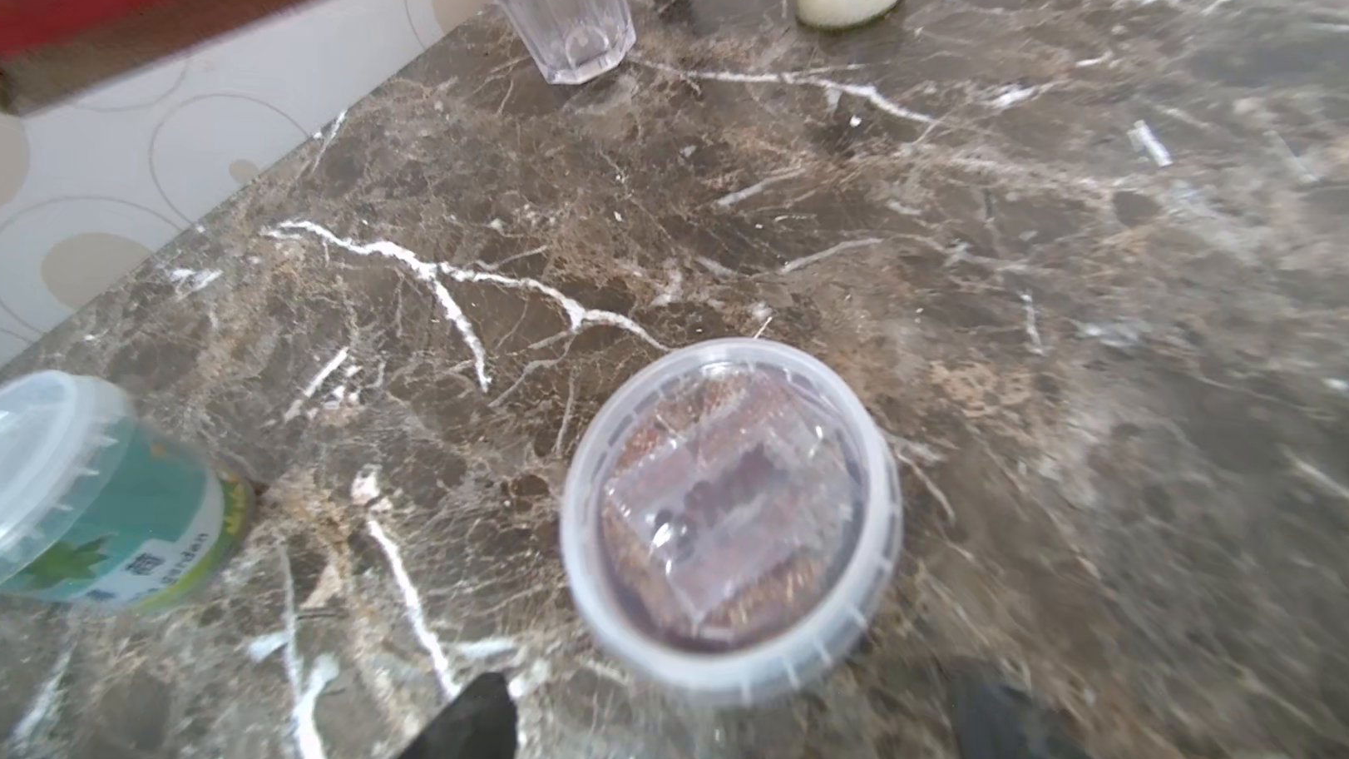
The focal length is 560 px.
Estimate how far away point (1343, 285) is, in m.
0.171
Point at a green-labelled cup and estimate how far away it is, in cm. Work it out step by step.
Pixel: (87, 496)
Endpoints: (94, 377), (94, 602)
Size in the image = 602 - 377 = 225 px
True size ≈ 7.1 cm
Distance from the camera = focal length · true size / size in the image = 560 · 7.1 / 225 = 17.7 cm
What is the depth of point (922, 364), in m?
0.189
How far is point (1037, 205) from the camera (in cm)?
21.3
